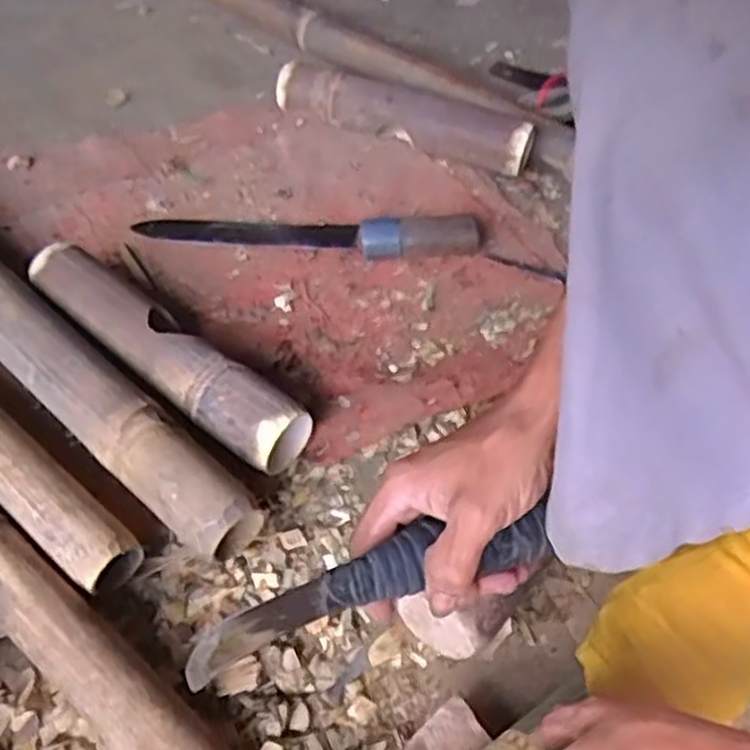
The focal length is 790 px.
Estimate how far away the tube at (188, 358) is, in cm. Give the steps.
Edge pixels: (32, 257), (300, 454)
Actual size parallel to the image plane: about 26.3 cm
Size in the image = sqrt((300 - 32)^2 + (454 - 257)^2) = 333 px
Depth = focal length * actual size / size in the image = 790 * 26.3 / 333 = 62.4 cm
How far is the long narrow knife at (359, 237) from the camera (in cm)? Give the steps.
Edge pixels: (131, 230), (480, 226)
Actual size parallel to the image plane: about 32.9 cm
Size in the image = sqrt((480 - 131)^2 + (230 - 226)^2) = 349 px
Depth = focal length * actual size / size in the image = 790 * 32.9 / 349 = 74.5 cm
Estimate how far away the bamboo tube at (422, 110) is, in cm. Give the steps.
Edge pixels: (276, 83), (529, 150)
Actual size parallel to the image plane: about 28.1 cm
Size in the image = sqrt((529 - 276)^2 + (150 - 83)^2) = 262 px
Depth = focal length * actual size / size in the image = 790 * 28.1 / 262 = 84.7 cm
